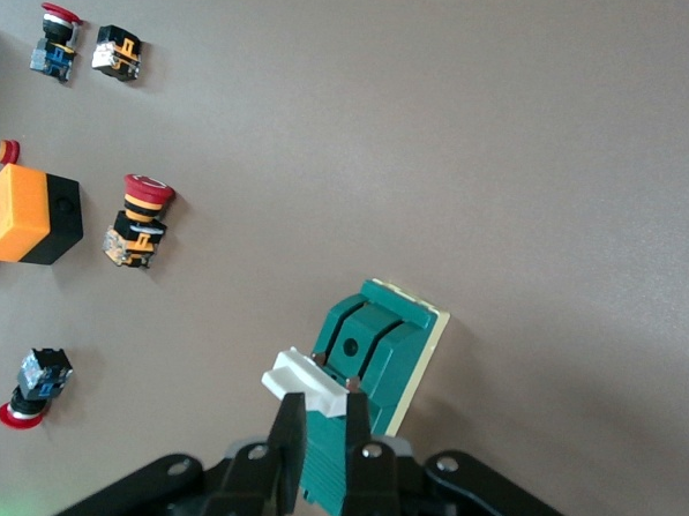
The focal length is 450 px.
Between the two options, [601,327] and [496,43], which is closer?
[601,327]

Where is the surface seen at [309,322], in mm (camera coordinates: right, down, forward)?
(-22, 42, 289)

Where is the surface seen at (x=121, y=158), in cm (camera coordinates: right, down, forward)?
(-22.2, -9.9, 44.8)

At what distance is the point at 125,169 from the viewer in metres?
0.441

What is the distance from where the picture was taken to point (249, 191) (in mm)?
337

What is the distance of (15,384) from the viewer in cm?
51.7

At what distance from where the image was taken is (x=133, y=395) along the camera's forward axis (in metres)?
0.385

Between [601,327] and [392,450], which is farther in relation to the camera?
[601,327]

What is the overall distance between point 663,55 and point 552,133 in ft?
0.177

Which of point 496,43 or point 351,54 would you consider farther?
point 351,54

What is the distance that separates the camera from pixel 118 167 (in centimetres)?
45.0

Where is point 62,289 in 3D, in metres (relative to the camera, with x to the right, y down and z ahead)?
(-0.303, 0.034, 0.482)

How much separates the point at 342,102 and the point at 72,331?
368 mm

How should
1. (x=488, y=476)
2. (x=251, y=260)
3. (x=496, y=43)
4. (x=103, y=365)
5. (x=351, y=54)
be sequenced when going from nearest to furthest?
(x=488, y=476) → (x=496, y=43) → (x=351, y=54) → (x=251, y=260) → (x=103, y=365)

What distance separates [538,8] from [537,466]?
0.231m

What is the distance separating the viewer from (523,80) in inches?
9.15

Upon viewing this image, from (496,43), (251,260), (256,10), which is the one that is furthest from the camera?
(256,10)

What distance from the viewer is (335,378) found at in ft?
0.709

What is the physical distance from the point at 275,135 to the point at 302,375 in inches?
7.83

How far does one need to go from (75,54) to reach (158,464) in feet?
1.929

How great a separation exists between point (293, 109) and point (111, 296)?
0.838 feet

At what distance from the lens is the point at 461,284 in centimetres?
23.6

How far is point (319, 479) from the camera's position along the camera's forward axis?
9.13 inches
